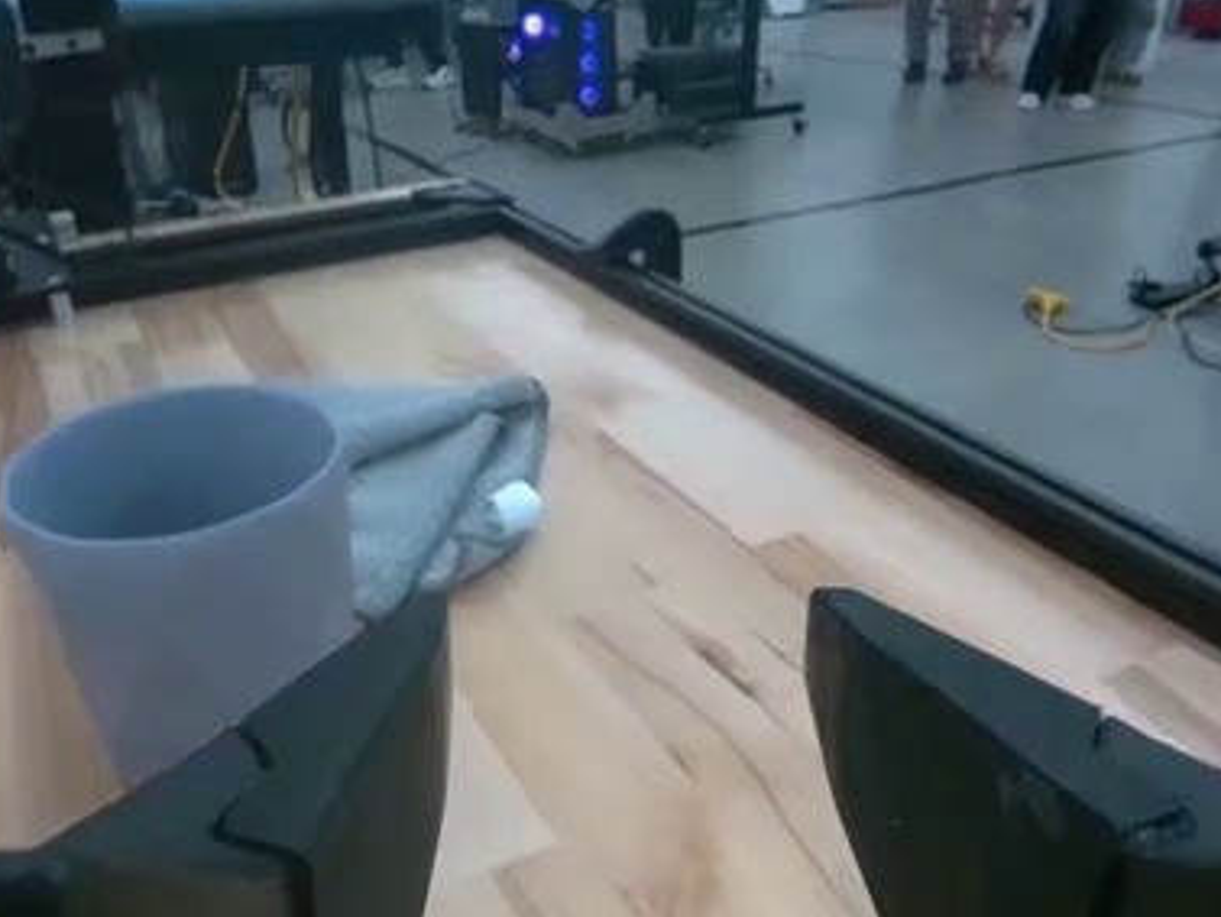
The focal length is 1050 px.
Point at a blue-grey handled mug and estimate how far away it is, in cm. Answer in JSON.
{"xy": [176, 500], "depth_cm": 32.2}
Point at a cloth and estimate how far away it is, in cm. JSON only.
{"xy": [442, 442], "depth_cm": 46.1}
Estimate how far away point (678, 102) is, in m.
4.753
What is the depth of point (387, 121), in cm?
534.4
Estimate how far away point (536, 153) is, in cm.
471.3
